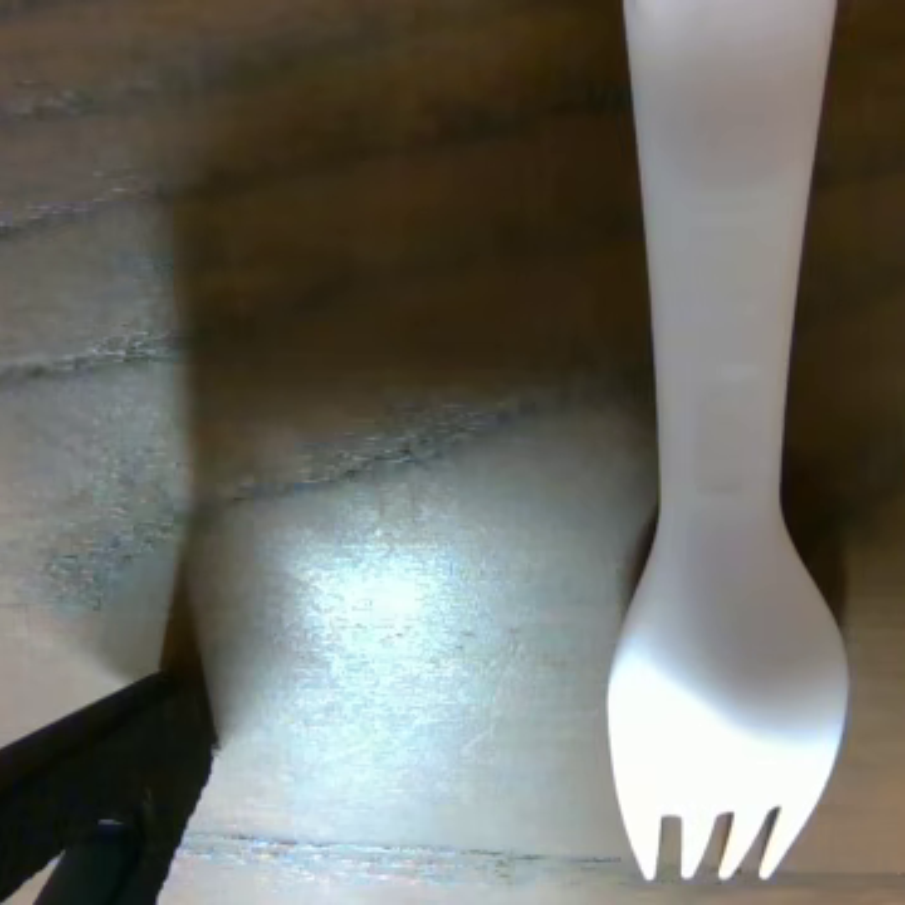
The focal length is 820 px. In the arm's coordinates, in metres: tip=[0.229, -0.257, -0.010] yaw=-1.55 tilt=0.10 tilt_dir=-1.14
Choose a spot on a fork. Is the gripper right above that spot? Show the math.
Fork: at (730, 674)
Spot straight below the gripper: (564, 731)
Gap right in the picture ≈ 0.016 m
Gap up in the picture ≈ 0.015 m
Picture right, in the arm's axes = (cos(yaw), sin(yaw)) = (cos(-1.55), sin(-1.55)) = (0.021, -1.000)
Picture up, in the arm's axes = (-sin(yaw), cos(yaw)) = (1.000, 0.021)
Move = gap right × picture right + gap up × picture up = 0.016 × (0.021, -1.000) + 0.015 × (1.000, 0.021) = (0.015, -0.016) m
Target = tip + move = (0.229, -0.257) + (0.015, -0.016) = (0.244, -0.273) m
Distance to move = √(0.015² + (-0.016)²) = 0.022 m
Lined up (within 0.02 m)? 0.022 ≥ 0.02, so no
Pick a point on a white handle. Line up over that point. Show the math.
White handle: at (730, 54)
Spot straight below the gripper: (564, 731)
Gap right in the picture ≈ 0.013 m
Gap up in the picture ≈ 0.073 m
Picture right, in the arm's axes = (cos(yaw), sin(yaw)) = (cos(-1.55), sin(-1.55)) = (0.021, -1.000)
Picture up, in the arm's axes = (-sin(yaw), cos(yaw)) = (1.000, 0.021)
Move = gap right × picture right + gap up × picture up = 0.013 × (0.021, -1.000) + 0.073 × (1.000, 0.021) = (0.073, -0.011) m
Target = tip + move = (0.229, -0.257) + (0.073, -0.011) = (0.302, -0.268) m
Distance to move = √(0.073² + (-0.011)²) = 0.074 m
Already lined up (within 0.02 m)? 0.074 ≥ 0.02, so no
